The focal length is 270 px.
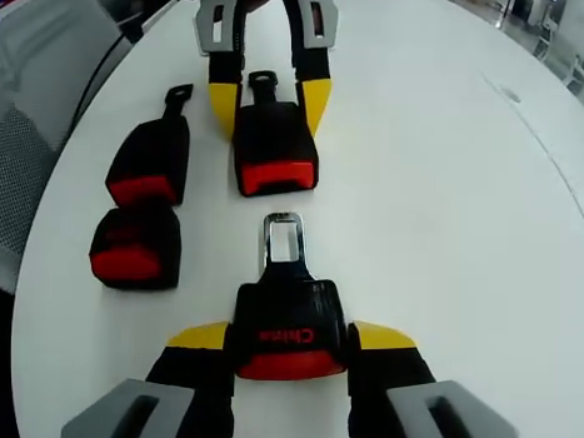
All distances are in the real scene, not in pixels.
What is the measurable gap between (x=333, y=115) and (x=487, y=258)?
168 mm

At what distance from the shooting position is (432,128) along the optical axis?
21.4 cm

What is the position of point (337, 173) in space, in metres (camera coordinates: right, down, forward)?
(0.032, -0.032, 0.182)

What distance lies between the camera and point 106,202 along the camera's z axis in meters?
0.163

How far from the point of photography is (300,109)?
6.83 inches

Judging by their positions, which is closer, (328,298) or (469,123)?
(328,298)

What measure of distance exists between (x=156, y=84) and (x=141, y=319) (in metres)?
0.258

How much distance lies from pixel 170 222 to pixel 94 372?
0.104 meters

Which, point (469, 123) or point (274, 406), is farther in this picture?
point (469, 123)

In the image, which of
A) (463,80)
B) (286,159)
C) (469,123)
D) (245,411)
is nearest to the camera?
(245,411)

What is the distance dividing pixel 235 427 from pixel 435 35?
565mm

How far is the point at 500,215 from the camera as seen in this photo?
6.68 inches

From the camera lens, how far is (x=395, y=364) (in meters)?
0.073

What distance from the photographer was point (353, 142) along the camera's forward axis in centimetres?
19.9

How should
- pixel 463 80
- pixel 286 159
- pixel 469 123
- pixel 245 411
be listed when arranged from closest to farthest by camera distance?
1. pixel 245 411
2. pixel 286 159
3. pixel 469 123
4. pixel 463 80

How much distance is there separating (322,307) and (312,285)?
12 mm

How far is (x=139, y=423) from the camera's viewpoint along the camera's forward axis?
1.64 inches

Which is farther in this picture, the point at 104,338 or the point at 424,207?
the point at 424,207

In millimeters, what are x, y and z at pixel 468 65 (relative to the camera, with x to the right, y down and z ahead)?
(281, -237, 295)

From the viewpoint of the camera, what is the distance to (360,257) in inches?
5.89

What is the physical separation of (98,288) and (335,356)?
0.142 m

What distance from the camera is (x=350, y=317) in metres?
0.131

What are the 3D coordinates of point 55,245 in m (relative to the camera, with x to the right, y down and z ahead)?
(-0.178, 0.021, 0.140)
